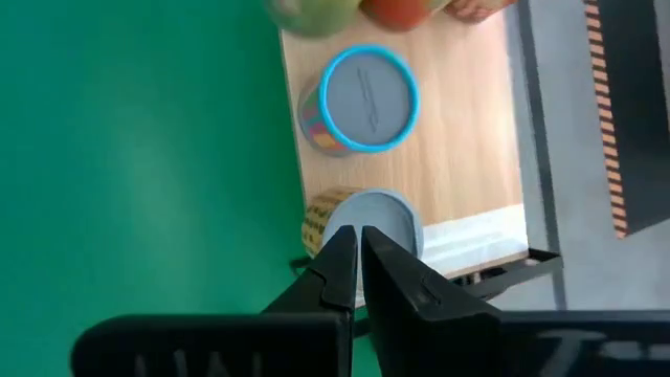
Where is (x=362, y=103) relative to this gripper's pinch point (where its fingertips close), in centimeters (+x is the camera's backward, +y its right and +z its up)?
(-9.4, 0.8, 6.8)

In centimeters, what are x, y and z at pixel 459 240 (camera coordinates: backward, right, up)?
(-29.2, 10.9, -4.6)

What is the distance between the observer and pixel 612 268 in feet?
5.55

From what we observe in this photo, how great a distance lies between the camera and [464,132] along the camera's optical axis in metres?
0.29

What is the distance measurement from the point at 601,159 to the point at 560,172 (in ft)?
0.90

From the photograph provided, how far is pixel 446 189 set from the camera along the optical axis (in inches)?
11.22

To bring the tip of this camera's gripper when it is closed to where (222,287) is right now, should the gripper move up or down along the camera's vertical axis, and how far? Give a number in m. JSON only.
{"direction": "down", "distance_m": 0.094}

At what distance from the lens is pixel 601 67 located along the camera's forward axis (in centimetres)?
163.3

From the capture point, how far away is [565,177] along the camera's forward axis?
62.55 inches

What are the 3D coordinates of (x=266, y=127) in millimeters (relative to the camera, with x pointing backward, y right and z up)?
(-385, -74, 67)

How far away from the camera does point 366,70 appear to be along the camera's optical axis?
0.20m

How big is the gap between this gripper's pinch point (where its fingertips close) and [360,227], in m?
0.10

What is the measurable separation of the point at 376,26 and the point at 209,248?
0.28 meters

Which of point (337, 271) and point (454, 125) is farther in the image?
point (454, 125)

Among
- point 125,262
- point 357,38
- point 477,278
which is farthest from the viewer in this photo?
point 125,262

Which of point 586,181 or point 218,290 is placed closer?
point 218,290

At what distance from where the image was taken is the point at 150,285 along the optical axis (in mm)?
355

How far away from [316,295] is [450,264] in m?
0.26

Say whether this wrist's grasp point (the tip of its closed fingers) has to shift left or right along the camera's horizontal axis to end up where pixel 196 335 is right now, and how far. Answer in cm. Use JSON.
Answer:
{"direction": "left", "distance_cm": 2.4}

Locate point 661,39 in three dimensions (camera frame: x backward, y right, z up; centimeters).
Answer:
(-175.3, 170.7, 76.2)

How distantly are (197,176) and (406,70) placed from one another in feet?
0.84

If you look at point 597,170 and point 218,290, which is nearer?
point 218,290

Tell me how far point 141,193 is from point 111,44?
0.15 meters

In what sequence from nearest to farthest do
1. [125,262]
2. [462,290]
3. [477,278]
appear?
[462,290] → [477,278] → [125,262]

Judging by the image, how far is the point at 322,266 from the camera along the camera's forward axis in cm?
7.6

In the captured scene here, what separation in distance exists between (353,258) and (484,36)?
0.29 meters

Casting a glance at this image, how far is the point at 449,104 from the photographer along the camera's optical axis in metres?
0.28
